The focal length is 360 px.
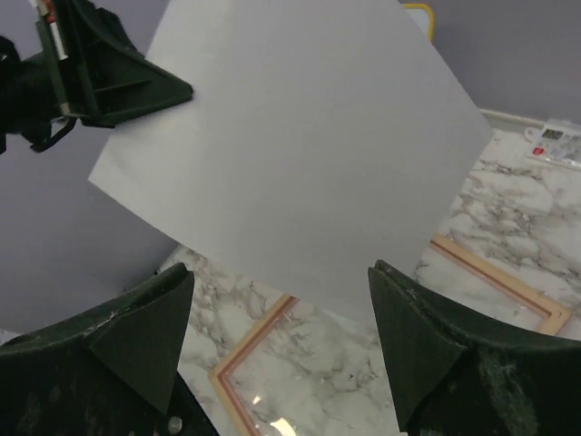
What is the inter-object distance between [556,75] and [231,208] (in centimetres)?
52.9

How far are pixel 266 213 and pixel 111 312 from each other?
0.252m

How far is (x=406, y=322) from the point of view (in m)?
0.102

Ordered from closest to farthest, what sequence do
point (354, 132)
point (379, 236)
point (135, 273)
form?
point (354, 132), point (379, 236), point (135, 273)

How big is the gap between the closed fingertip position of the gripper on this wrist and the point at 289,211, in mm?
199

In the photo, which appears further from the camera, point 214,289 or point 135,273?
point 135,273

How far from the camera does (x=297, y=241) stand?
0.362 m

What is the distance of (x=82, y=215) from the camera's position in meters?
0.745

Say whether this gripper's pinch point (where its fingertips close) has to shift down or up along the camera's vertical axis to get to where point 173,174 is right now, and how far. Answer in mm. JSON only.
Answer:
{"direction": "up", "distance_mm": 60}

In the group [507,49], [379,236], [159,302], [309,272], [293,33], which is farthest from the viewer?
[507,49]

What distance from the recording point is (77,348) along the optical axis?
7.3 cm

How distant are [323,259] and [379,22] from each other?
0.236 m

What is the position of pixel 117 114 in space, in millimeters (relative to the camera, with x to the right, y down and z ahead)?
(-148, -89, 297)

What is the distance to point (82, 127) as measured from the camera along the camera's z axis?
68.0 cm

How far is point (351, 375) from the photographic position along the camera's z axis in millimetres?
529

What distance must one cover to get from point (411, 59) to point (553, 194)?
35.1cm

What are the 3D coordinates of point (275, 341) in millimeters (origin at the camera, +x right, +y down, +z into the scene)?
(-31, 210, 616)

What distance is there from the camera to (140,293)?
10.4cm

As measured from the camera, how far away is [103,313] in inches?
3.50

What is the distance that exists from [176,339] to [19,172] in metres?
0.696

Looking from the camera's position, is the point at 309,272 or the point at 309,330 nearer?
the point at 309,272

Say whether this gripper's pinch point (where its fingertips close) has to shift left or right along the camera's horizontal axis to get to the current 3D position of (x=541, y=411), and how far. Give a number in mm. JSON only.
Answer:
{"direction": "right", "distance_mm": 43}

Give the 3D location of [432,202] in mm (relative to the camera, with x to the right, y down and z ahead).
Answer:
(169, -22, 431)

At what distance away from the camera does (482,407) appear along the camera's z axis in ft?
0.213

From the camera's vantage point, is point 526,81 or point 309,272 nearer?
point 309,272

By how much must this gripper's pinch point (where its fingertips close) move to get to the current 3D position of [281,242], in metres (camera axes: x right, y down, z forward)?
(-0.006, 0.003, 0.207)

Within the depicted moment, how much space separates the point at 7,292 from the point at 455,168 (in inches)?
33.56
